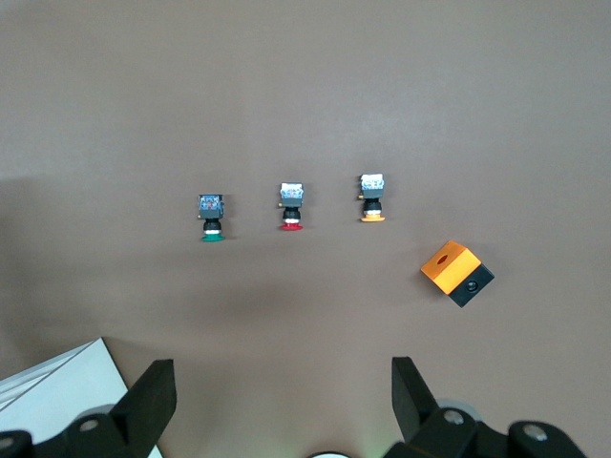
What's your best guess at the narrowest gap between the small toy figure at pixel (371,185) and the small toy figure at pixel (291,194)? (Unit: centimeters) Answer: Approximately 9.6 cm
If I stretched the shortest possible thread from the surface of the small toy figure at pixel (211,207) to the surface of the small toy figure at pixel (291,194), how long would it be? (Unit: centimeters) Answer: Approximately 9.5 cm
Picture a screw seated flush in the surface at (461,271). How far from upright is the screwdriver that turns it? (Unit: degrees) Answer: Approximately 4 degrees
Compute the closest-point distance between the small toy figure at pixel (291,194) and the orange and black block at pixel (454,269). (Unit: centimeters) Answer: Approximately 20.9 cm
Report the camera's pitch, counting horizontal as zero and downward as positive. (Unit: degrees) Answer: Approximately 81 degrees
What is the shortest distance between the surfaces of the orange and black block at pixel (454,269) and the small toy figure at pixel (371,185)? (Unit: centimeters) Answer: Approximately 10.4 cm
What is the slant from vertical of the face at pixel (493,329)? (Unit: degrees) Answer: Approximately 90 degrees
